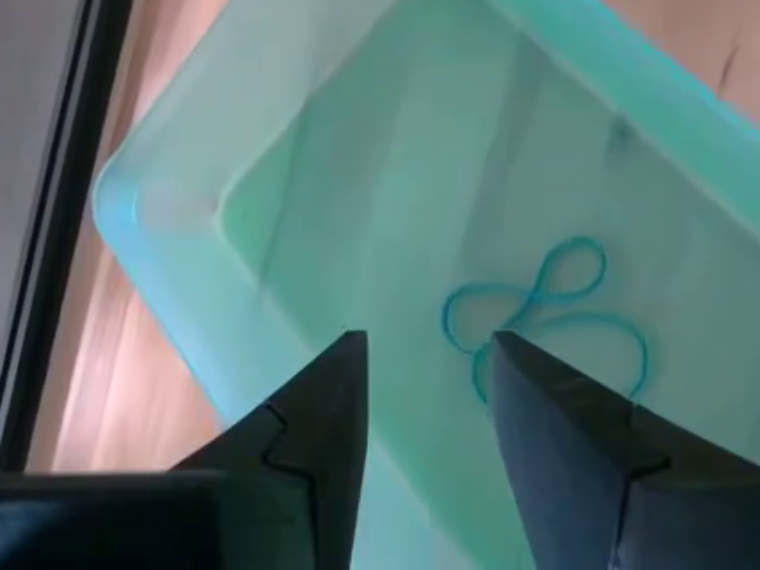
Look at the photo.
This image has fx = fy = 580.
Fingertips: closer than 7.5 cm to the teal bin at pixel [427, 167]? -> No.
